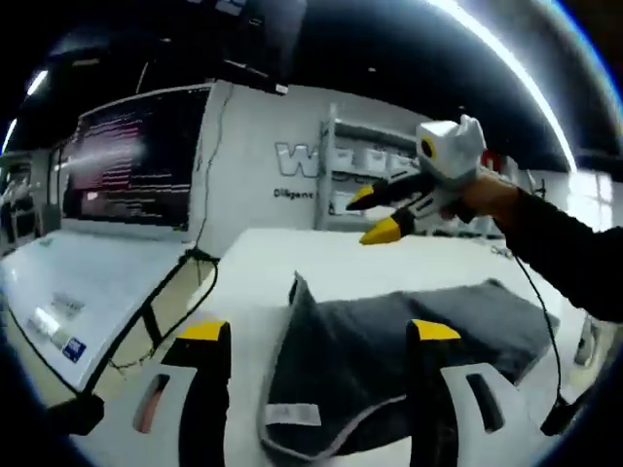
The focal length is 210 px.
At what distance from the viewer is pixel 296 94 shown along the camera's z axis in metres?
2.480

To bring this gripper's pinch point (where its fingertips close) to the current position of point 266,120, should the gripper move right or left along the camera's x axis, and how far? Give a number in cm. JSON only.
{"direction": "left", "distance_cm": 65.6}

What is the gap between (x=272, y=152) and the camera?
2533 mm

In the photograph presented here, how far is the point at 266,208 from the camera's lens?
2623 millimetres

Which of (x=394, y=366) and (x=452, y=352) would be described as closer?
(x=452, y=352)

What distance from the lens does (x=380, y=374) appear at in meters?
0.226

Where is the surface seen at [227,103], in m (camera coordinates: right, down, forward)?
(-1.205, -1.786, 2.248)

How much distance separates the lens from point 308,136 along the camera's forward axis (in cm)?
263.5

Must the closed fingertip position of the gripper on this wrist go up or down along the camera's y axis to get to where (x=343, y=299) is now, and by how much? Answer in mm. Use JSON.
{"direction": "down", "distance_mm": 94}

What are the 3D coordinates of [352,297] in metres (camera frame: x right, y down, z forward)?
(0.082, 0.139, 0.431)

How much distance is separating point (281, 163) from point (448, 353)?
8.863ft

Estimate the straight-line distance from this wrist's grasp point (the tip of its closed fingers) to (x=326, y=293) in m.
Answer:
0.379

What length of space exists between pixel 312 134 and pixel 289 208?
1.090 meters

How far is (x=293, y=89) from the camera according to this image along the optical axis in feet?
8.081

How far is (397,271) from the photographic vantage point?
440 millimetres

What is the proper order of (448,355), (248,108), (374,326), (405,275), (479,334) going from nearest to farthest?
(448,355) < (479,334) < (374,326) < (405,275) < (248,108)

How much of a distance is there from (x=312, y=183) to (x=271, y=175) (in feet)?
1.866

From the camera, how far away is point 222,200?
95.43 inches

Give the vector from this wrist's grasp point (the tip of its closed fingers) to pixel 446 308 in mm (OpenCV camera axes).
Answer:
(219, 74, 150)

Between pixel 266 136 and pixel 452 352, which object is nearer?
pixel 452 352

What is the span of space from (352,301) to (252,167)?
8.111 feet

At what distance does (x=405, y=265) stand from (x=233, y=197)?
2434mm

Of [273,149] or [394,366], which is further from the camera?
[273,149]

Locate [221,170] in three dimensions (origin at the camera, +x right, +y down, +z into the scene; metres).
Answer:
(-1.199, -0.805, 2.378)

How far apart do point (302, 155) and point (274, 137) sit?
44.6 centimetres

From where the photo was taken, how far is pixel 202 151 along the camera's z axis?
7.436 ft

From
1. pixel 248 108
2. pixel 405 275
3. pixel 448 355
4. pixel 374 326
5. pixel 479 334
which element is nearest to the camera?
pixel 448 355
